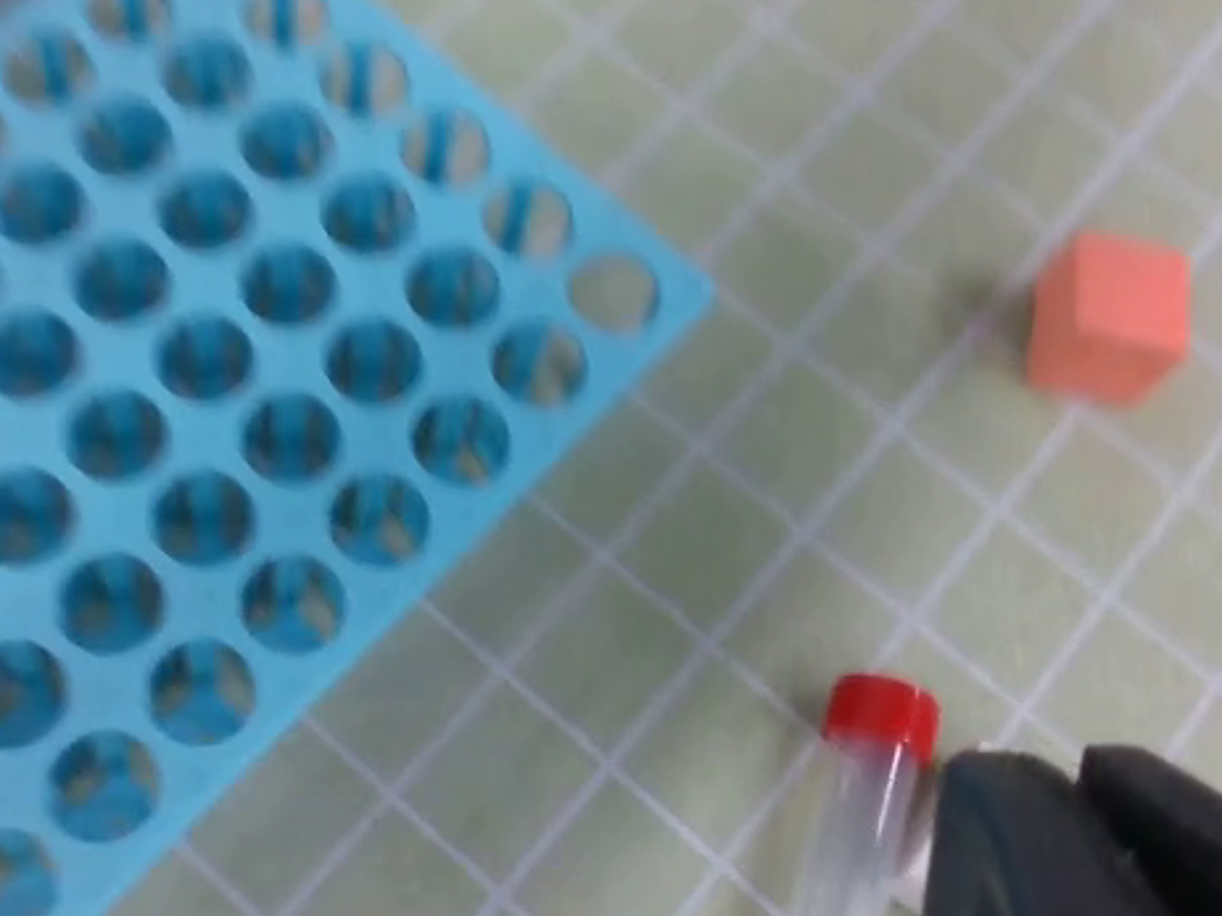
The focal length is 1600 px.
From the image, the width of the orange cube is estimated at 0.048m.
The depth of the orange cube is 0.499m.
